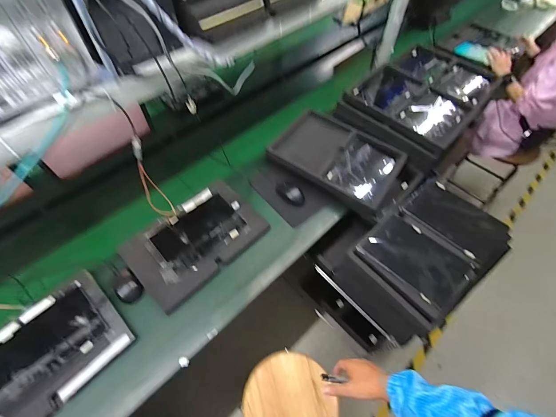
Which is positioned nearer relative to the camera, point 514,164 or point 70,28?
point 70,28

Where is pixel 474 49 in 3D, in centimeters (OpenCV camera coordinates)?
(90.2, -72.7, 130.8)

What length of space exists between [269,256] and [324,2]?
745mm

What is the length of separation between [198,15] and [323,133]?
0.580 m

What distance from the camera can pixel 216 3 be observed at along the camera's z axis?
2.046 feet

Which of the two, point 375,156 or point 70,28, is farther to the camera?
point 375,156

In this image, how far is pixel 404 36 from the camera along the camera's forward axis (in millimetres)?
1552

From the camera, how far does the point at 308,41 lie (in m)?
1.501

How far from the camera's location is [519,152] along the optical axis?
54.53 inches

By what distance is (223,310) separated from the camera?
788 mm

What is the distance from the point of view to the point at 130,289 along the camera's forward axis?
0.774m

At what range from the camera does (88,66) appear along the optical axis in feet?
1.738

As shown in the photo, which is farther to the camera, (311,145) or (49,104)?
(311,145)

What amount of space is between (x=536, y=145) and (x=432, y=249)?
99.4 centimetres

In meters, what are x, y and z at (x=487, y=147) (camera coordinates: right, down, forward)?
(1.061, -0.307, 1.446)

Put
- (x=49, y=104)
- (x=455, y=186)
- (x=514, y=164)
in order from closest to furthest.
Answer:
(x=49, y=104) → (x=514, y=164) → (x=455, y=186)

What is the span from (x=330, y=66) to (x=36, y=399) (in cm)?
164.5

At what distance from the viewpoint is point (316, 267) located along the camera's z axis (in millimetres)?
1009

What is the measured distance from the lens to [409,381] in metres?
0.493

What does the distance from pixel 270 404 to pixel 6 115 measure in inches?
37.66

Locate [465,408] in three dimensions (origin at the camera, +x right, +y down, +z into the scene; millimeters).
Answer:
(270, 289, 411)

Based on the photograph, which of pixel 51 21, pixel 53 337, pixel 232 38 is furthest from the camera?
pixel 53 337

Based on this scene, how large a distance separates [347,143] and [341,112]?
157mm
